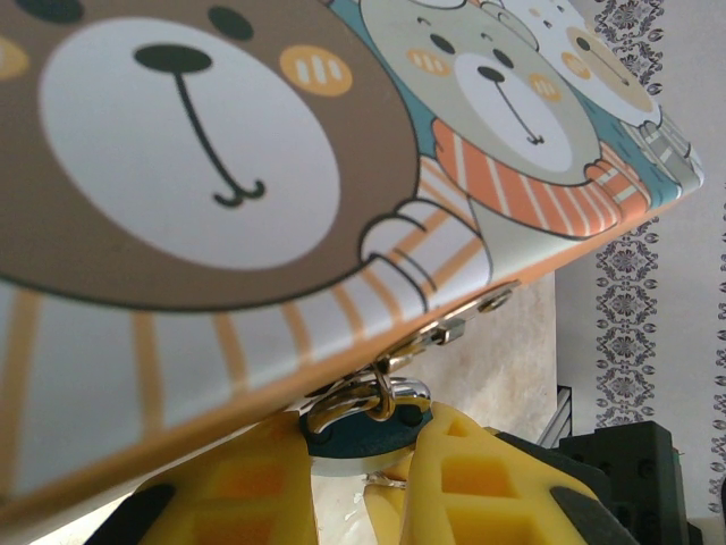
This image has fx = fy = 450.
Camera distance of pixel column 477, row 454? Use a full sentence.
The distance between the lens and pixel column 477, row 454 is 0.073 m.
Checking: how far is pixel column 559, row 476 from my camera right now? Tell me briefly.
Pixel column 559, row 476 sits 0.067 m from the camera.
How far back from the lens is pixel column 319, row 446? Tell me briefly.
Pixel column 319, row 446 is at a depth of 0.079 m.
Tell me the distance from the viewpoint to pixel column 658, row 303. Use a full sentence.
In camera coordinates, pixel column 658, row 303 has a depth of 0.567 m.
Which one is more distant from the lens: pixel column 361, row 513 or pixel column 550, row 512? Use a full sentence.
Checking pixel column 361, row 513 against pixel column 550, row 512, the farther from the camera turns out to be pixel column 361, row 513.
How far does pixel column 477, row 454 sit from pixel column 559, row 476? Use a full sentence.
In the real scene, pixel column 559, row 476 and pixel column 477, row 454 are separated by 0.012 m, point to point.
